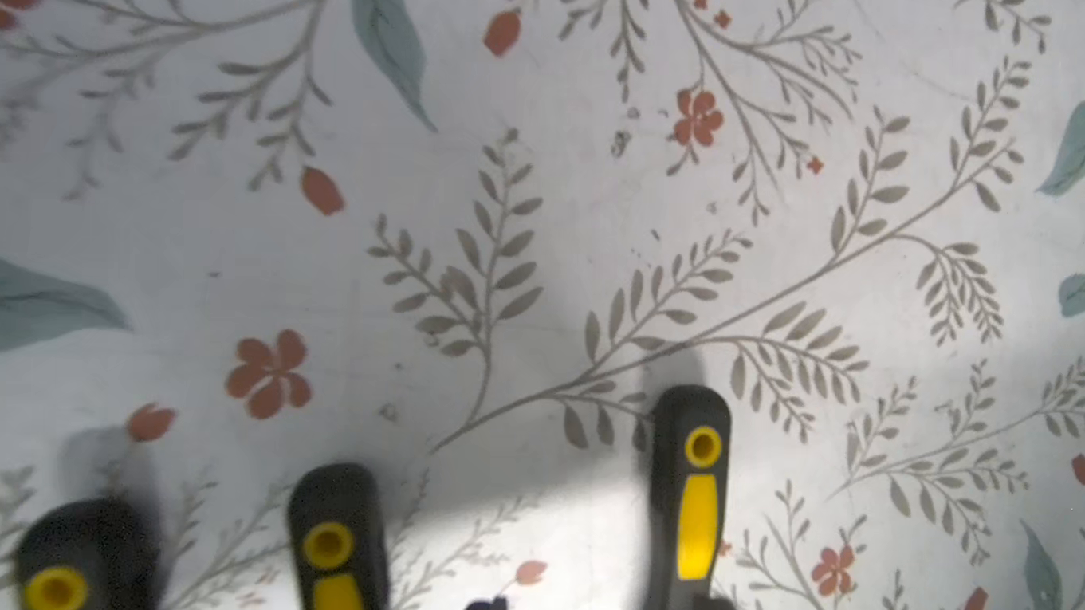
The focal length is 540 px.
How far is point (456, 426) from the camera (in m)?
0.116
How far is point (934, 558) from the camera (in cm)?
14.2
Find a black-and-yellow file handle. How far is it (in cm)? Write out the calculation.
Pixel: (690, 441)
Opposite edges: (652, 531), (719, 536)
Size in pixels = sqrt((719 - 652)^2 + (536 - 531)^2) = 67 px
Real size: about 1.4 cm
Distance from the camera = focal length * real size / size in pixels = 540 * 1.4 / 67 = 11.3 cm
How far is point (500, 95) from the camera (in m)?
0.116
